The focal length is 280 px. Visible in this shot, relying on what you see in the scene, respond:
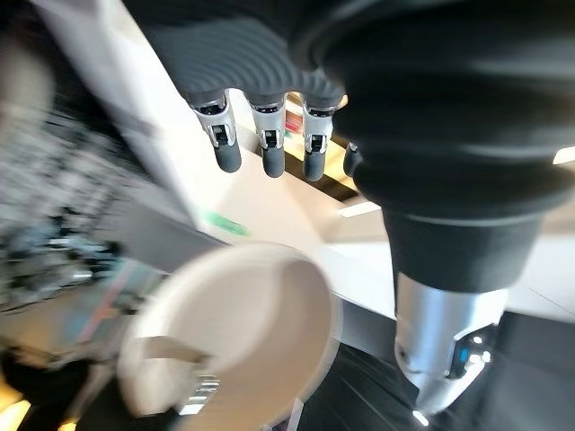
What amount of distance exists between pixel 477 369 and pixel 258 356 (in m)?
0.233

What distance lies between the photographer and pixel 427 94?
0.050 m

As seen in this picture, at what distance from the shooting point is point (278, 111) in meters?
0.147

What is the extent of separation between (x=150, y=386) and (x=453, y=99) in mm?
290

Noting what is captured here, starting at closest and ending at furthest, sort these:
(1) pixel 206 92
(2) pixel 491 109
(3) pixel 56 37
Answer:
1. (2) pixel 491 109
2. (1) pixel 206 92
3. (3) pixel 56 37

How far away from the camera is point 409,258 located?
0.086 m

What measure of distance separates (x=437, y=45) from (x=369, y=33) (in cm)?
1.2

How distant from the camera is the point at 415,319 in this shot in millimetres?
105

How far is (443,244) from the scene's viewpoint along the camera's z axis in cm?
7.3

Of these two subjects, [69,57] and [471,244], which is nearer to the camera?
[471,244]

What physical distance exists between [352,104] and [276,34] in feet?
0.080

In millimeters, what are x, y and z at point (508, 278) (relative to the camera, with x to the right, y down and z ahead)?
(69, 15, 89)

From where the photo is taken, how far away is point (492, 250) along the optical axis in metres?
0.073

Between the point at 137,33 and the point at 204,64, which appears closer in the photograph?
the point at 204,64

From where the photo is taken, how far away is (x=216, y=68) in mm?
81

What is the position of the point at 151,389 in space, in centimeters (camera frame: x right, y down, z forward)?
(-12.1, 13.5, 24.1)

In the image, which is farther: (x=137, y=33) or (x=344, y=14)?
(x=137, y=33)

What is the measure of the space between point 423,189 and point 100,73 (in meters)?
0.186

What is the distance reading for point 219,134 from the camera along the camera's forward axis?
0.495 ft

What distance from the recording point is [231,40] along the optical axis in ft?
0.227

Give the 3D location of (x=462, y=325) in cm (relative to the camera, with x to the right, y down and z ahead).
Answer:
(5.9, 3.2, 9.7)

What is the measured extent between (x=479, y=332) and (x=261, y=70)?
0.367 ft

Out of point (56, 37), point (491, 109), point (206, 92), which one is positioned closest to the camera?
point (491, 109)
